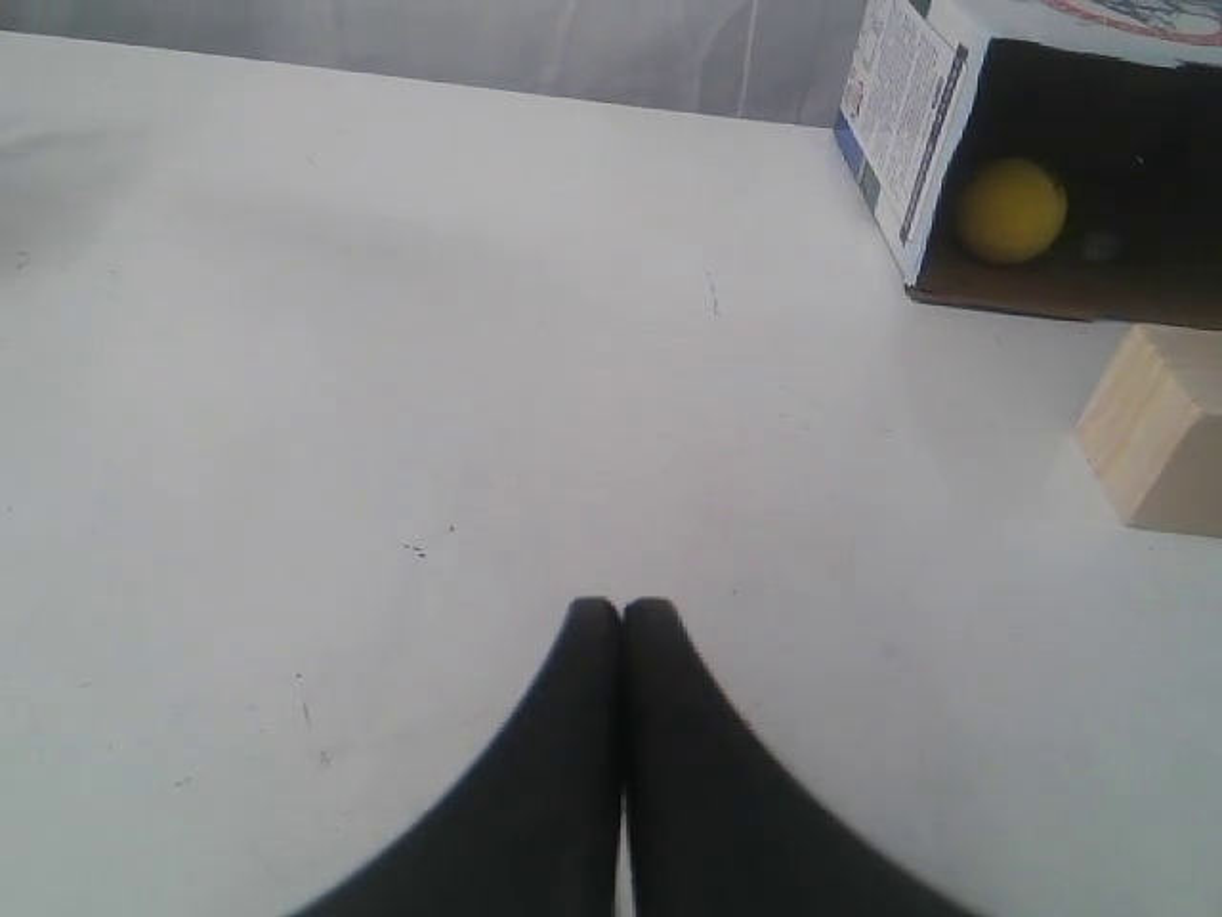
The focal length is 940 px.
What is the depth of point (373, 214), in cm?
50.7
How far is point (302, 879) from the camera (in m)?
0.230
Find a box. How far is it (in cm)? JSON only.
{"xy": [911, 115], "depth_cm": 50.0}
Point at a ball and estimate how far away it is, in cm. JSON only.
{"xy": [1011, 209], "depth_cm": 46.8}
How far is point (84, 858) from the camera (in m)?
0.228
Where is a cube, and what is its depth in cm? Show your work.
Pixel: (1159, 430)
Endpoints: (1149, 327), (1149, 530)
Span in the image = 530 − 327 = 203 px
Physical span ≈ 8.0 cm
Distance from the camera = focal length × physical span / span in the image = 940 × 8.0 / 203 = 37.0 cm
